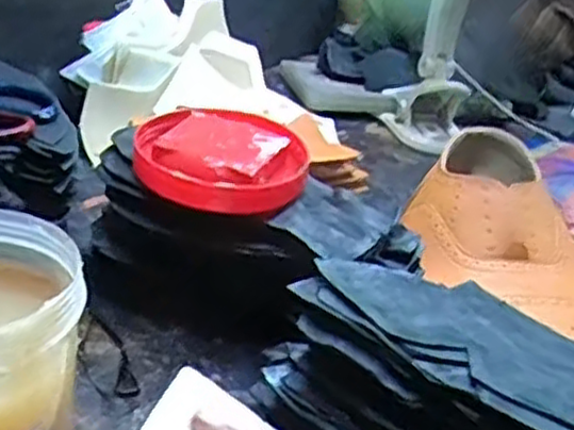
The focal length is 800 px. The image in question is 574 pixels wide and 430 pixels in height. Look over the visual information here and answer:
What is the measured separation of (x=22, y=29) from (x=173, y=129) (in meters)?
0.34

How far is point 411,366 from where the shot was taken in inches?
15.71

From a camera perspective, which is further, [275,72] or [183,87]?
[275,72]

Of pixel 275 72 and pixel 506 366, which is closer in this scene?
pixel 506 366

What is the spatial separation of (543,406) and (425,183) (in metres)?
0.36

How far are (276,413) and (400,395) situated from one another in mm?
109

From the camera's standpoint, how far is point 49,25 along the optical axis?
84.8 cm

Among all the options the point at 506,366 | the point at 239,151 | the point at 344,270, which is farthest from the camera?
the point at 239,151

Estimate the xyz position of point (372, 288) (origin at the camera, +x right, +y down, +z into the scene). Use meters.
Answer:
(0.049, 0.042, 0.459)

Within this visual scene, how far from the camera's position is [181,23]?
2.908ft

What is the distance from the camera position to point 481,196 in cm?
66.6

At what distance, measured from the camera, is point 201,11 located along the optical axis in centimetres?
91.4

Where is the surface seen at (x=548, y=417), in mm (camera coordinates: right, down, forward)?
(119, 92, 364)

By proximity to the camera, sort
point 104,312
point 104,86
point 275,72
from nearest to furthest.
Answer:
point 104,312 < point 104,86 < point 275,72

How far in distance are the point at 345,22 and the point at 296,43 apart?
77mm

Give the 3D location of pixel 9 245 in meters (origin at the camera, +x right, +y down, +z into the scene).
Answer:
(-0.151, 0.016, 0.438)

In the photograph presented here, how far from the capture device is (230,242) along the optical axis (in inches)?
21.64

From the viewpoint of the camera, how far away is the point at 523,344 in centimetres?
43.1

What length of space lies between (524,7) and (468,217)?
0.54m

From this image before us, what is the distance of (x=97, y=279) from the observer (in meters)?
0.61

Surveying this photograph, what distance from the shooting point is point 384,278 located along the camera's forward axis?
47.1cm

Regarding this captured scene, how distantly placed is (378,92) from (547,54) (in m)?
0.26

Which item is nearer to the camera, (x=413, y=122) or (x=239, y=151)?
(x=239, y=151)
